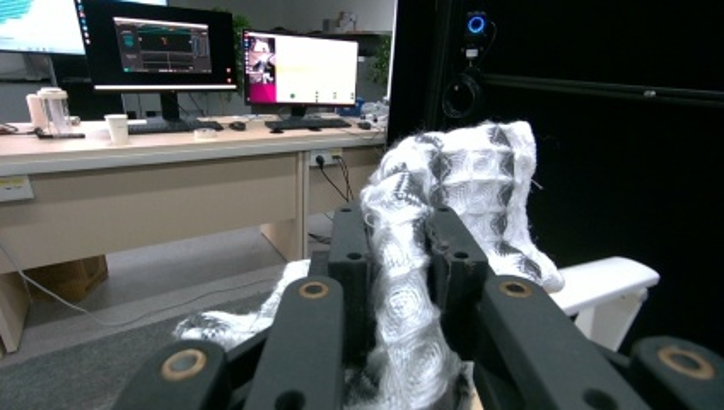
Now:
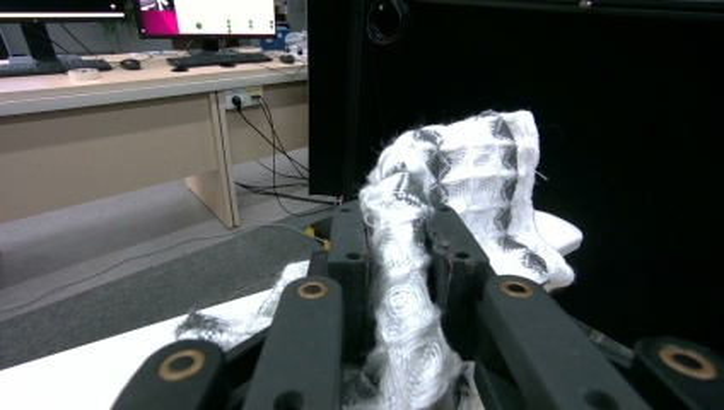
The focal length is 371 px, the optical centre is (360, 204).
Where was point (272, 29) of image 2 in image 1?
[352, 100]
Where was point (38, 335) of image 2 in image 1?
[136, 351]
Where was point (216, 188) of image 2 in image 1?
[290, 235]
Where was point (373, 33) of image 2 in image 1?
[447, 108]
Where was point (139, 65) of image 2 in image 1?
[244, 127]
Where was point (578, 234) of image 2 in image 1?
[656, 275]
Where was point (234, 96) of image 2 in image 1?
[318, 155]
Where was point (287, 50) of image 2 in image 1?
[363, 117]
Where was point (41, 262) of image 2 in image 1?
[139, 287]
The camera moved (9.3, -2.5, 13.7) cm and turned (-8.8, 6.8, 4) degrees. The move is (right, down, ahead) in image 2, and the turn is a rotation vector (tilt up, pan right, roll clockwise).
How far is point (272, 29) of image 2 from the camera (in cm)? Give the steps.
In image 1: (352, 100)
Lens distortion: small
Without the rotation = (352, 100) rotated by (8.8, -6.8, -4) degrees = (296, 36)
Disparity in x = 296 - 272 = 24 px
Pixels from centre = 296 - 360 = -64 px
Depth = (focal length * move right - pixels from centre * move ahead) / disparity = (371 * 9.3 - (-64) * 13.7) / 24 = (3450.3 - (-876.8)) / 24 = 4327.1 / 24 = 180.3 cm
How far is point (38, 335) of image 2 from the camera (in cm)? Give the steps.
In image 1: (136, 351)
Lens distortion: small
Without the rotation = (136, 351) rotated by (8.8, -6.8, -4) degrees = (95, 314)
Disparity in x = 95 - 38 = 57 px
Pixels from centre = 95 - 360 = -265 px
Depth = (focal length * move right - pixels from centre * move ahead) / disparity = (371 * 9.3 - (-265) * 13.7) / 57 = (3450.3 - (-3630.5)) / 57 = 7080.8 / 57 = 124.2 cm
